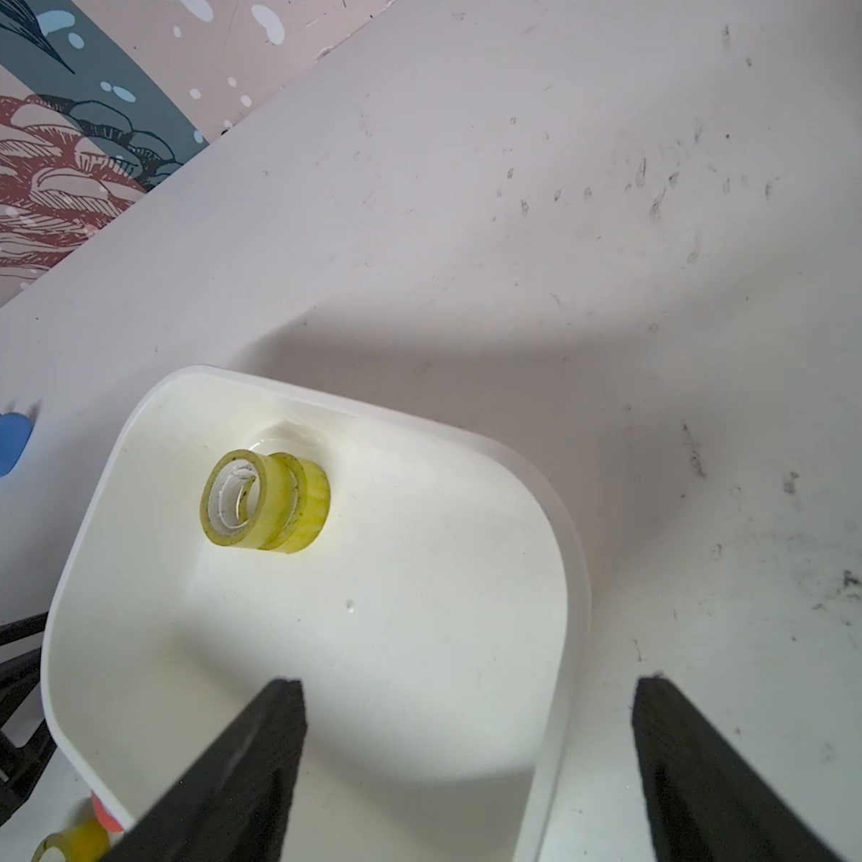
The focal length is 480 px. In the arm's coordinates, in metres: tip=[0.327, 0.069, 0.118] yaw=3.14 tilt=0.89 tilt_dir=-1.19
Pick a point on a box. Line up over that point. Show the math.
Box: at (407, 635)
Spot straight below the gripper: (582, 656)
Offset right in the image: about -0.079 m
Offset up in the image: about 0.006 m
Image right, in the arm's axes = (cos(yaw), sin(yaw)) = (cos(3.14), sin(3.14)) = (-1.000, 0.002)
Image up, in the arm's axes = (-sin(yaw), cos(yaw)) = (-0.002, -1.000)
Move = offset right * image right + offset up * image up = -0.079 * (-1.000, 0.002) + 0.006 * (-0.002, -1.000) = (0.079, -0.006) m
New position = tip + move = (0.327, 0.069) + (0.079, -0.006) = (0.406, 0.063) m
Length of the move = sqrt(0.079^2 + (-0.006)^2) = 0.079 m
Lined up already (within 0.02 m)? 0.079 >= 0.02, so no
